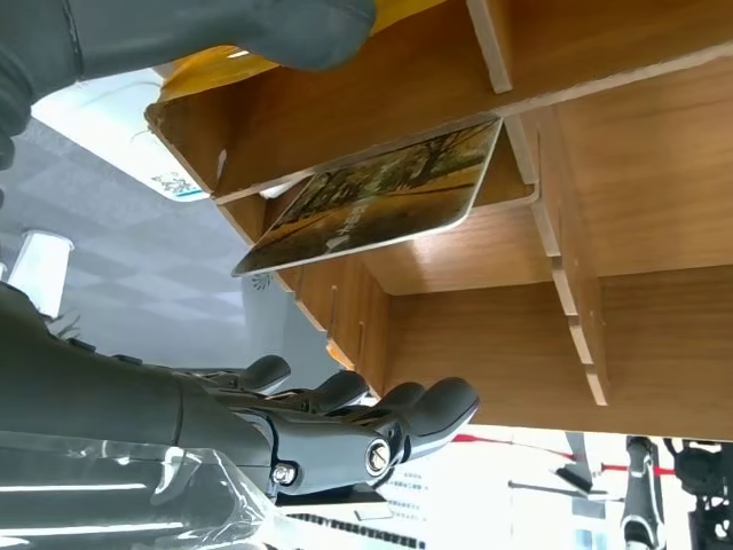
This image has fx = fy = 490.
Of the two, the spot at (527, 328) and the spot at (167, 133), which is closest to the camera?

The spot at (167, 133).

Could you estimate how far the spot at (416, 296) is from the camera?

25.4 centimetres.

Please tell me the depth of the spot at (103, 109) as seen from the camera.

20.9 centimetres.

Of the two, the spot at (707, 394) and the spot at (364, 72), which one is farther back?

The spot at (707, 394).

